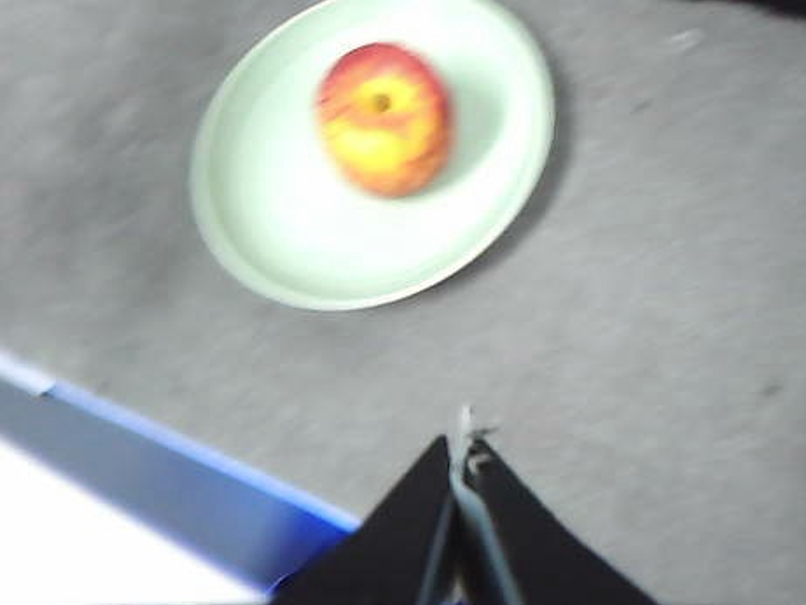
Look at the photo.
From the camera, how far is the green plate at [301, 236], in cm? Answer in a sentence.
Relative to the camera, the green plate at [301, 236] sits at a depth of 44.1 cm.
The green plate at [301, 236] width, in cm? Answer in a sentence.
The width of the green plate at [301, 236] is 20.9 cm.
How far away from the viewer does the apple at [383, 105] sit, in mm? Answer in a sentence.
The estimated depth of the apple at [383, 105] from the camera is 390 mm.
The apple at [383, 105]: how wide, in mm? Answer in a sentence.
The real width of the apple at [383, 105] is roughly 67 mm.
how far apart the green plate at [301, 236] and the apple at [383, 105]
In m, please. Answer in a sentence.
The segment joining the green plate at [301, 236] and the apple at [383, 105] has a length of 0.094 m.
